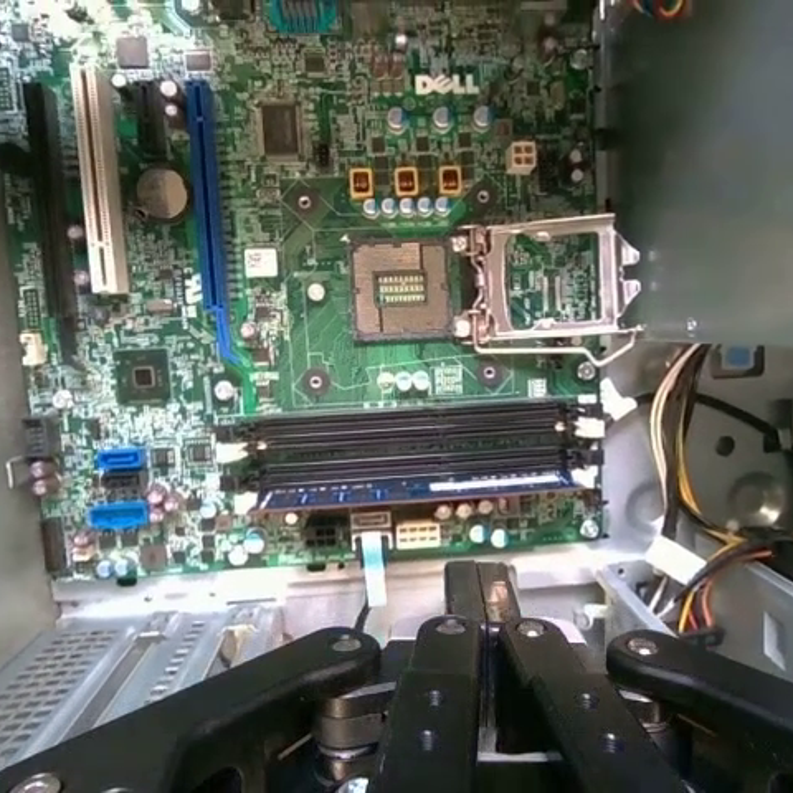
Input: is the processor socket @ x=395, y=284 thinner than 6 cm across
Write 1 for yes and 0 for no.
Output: 1
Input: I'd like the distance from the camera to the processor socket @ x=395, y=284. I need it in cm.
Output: It's roughly 27.8 cm from the lens.
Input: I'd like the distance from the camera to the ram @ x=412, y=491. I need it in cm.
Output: 27.1 cm, roughly.
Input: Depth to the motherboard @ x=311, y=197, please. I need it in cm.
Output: It's about 27.2 cm away.
